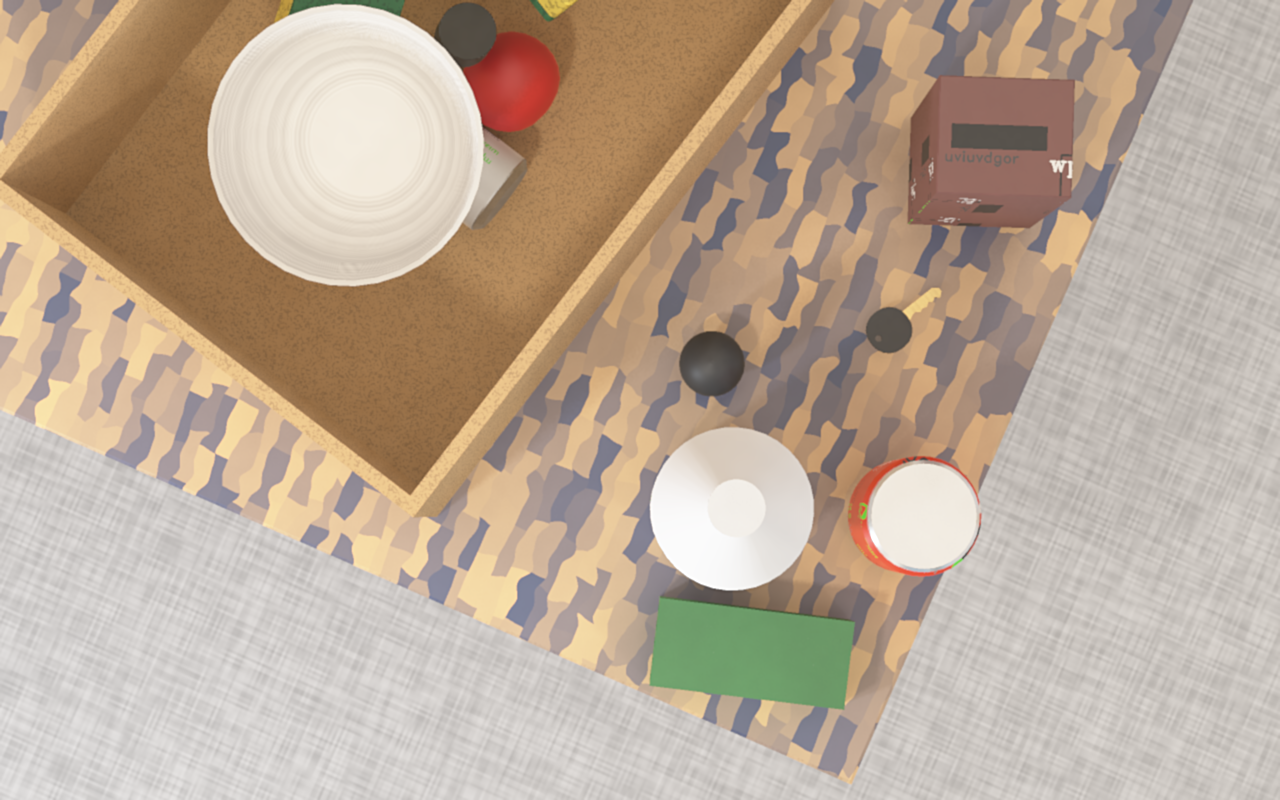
Which one's nearer, the bowl at (x=345, y=145) or the spot at (x=1128, y=581)?
=> The bowl at (x=345, y=145).
Between the bottle at (x=732, y=508) and the spot at (x=807, y=774), which is further from where the shot was taken?
=> The spot at (x=807, y=774).
Let me know the depth of the ball at (x=711, y=363).
=> 2.06 meters.
In the actual world, the cylinder at (x=466, y=33) is how far from the spot at (x=945, y=0)?
=> 0.30 meters.
Straight-line distance, the bowl at (x=345, y=145) to the ball at (x=711, y=363)?
=> 0.26 meters.
In this photo, does the cylinder at (x=466, y=33) lie less than 3 meters from the point the shot was taken from?
=> Yes.
Work out how far the spot at (x=945, y=0) is from the camera's viewpoint.
=> 2.11 meters.
Q: distance between the bottle at (x=732, y=508) and the spot at (x=509, y=66)?
=> 0.38 meters.
